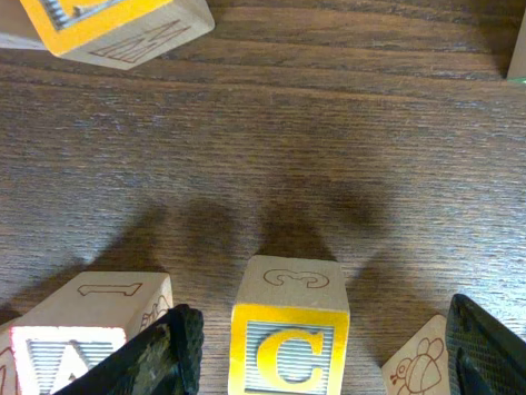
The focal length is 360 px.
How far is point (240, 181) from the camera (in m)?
0.11
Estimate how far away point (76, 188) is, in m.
0.11
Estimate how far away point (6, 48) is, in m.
0.10
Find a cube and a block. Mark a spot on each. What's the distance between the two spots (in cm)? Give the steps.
Cube: pixel (102, 29), depth ≈ 7.4 cm
Block: pixel (290, 312), depth ≈ 8.9 cm
Gap in the image plane ≈ 7.4 cm
Depth gap = 8.9 − 7.4 = 1.5 cm
Straight-line distance = √(gap in the image plane² + depth gap²) = √(7.4² + 1.5²) = 7.6 cm
